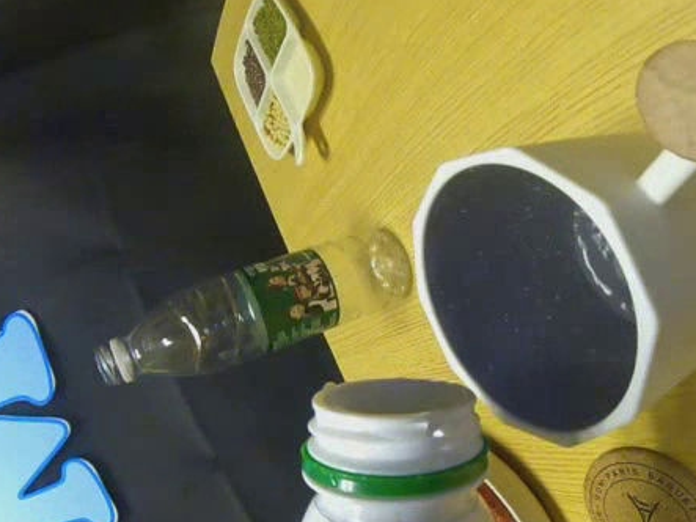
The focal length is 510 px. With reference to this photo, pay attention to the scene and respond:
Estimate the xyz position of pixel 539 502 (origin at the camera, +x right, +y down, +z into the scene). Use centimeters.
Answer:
(12.5, 17.7, 28.4)

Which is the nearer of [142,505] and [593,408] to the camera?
[593,408]

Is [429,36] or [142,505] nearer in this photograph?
[429,36]

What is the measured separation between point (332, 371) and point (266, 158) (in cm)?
33.3

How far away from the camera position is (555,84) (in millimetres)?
200

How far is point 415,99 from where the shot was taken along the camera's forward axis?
11.57 inches

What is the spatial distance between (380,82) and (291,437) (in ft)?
1.696

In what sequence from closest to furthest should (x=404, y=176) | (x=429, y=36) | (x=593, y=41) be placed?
(x=593, y=41) → (x=429, y=36) → (x=404, y=176)

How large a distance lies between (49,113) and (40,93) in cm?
7.8

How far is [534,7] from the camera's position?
0.191 meters

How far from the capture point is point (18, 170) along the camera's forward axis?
28.99 inches

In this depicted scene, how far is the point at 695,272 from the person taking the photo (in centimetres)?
8.5

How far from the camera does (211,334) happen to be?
0.304 meters

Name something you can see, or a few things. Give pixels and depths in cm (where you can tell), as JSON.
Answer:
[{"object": "white cup", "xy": [644, 271], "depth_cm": 7.7}, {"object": "round brown coaster", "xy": [654, 510], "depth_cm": 18.5}, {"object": "clear plastic water bottle", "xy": [247, 318]}]

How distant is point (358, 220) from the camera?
1.365ft

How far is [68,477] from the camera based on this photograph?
0.570 m

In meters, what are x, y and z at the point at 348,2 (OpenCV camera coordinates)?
(-0.006, -0.207, 0.314)

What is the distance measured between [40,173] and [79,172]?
0.076 m
